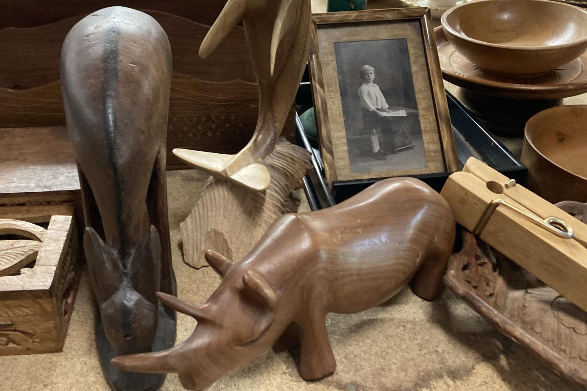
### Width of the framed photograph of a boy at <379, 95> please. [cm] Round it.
13 cm

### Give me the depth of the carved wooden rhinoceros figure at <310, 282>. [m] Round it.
0.68 m

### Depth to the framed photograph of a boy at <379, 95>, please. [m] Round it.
0.87 m

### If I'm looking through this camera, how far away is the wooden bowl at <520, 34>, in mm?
1029 mm

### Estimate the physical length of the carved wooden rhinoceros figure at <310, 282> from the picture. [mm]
294 mm

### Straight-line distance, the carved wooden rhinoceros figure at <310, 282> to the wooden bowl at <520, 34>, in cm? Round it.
50 cm

